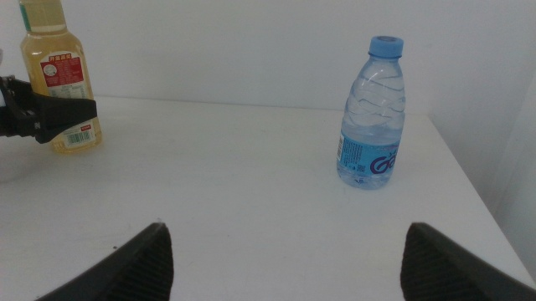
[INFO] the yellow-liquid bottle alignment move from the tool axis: Left: 24 cm, then up: 3 cm
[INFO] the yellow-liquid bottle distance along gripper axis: 32 cm
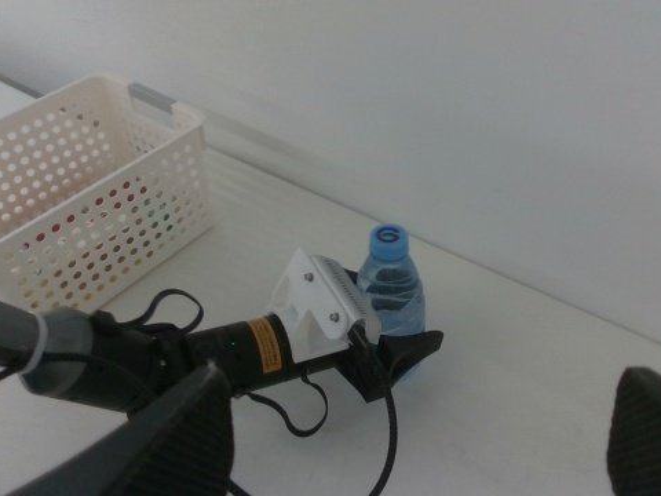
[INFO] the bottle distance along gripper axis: 36 cm
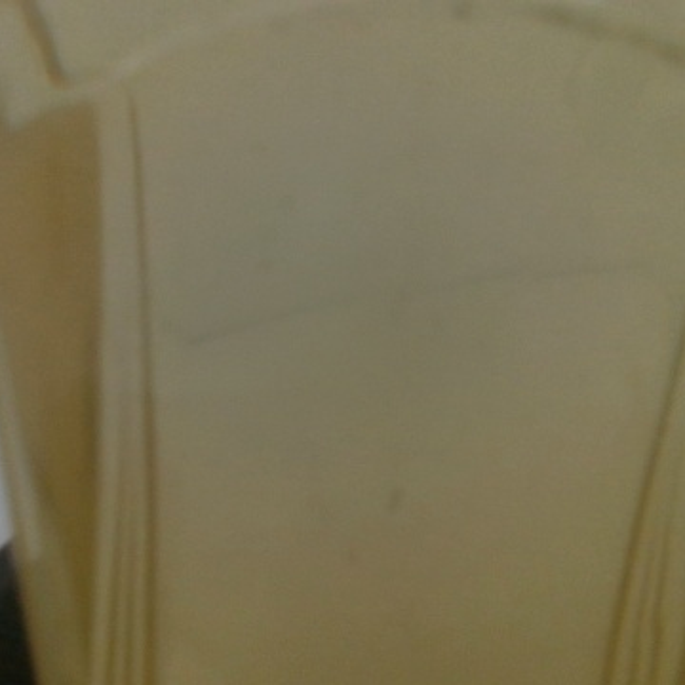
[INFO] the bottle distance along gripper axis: 11 cm
